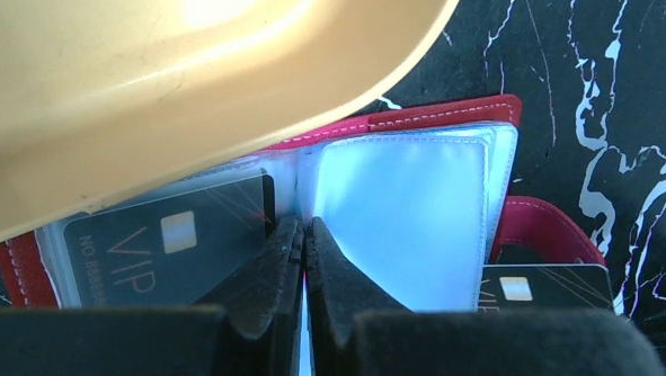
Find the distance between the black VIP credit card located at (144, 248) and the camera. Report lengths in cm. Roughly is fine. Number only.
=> 12
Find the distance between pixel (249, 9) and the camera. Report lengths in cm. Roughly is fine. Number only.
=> 11
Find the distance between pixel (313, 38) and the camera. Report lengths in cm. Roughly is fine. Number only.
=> 11
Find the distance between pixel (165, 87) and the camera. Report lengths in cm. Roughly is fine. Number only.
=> 11
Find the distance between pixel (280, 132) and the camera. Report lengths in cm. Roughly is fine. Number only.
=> 8
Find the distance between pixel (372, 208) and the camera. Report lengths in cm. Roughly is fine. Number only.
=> 15
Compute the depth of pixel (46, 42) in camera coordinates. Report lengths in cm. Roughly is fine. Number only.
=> 10
